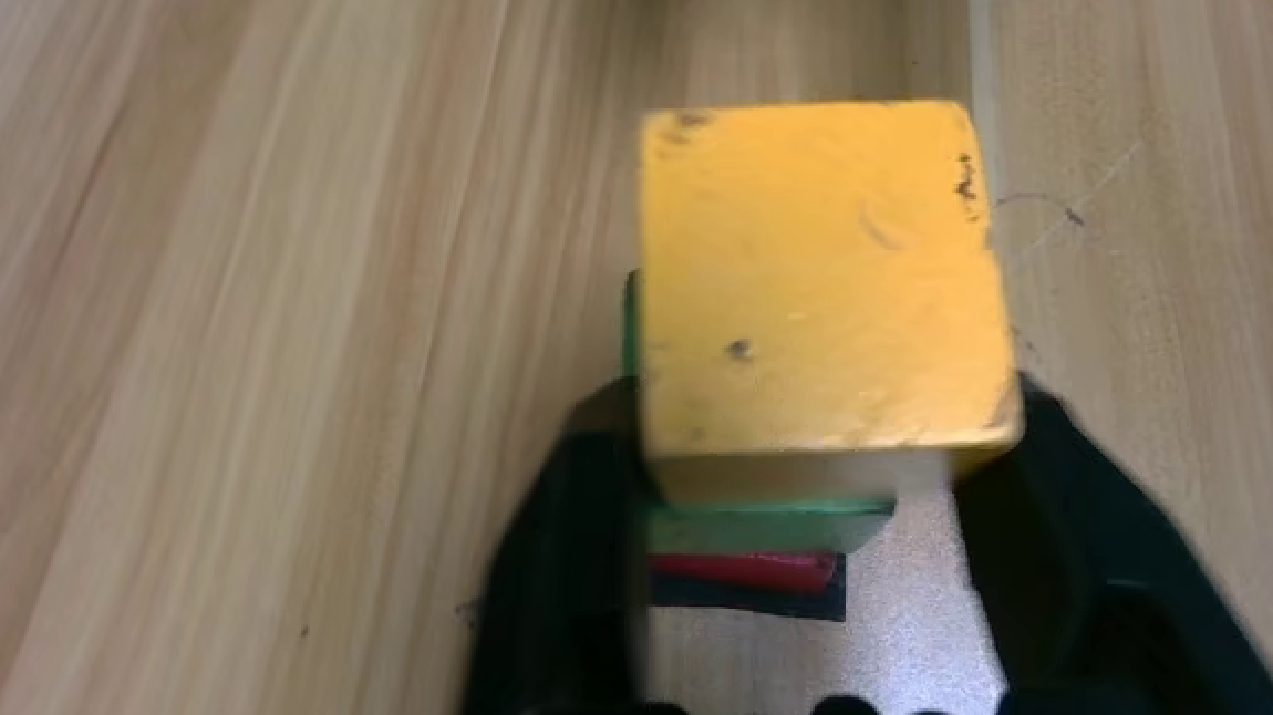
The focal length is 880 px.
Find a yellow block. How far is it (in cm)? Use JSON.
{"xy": [826, 335], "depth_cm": 9.8}
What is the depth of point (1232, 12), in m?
0.248
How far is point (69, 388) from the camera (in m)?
0.212
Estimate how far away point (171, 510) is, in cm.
20.2
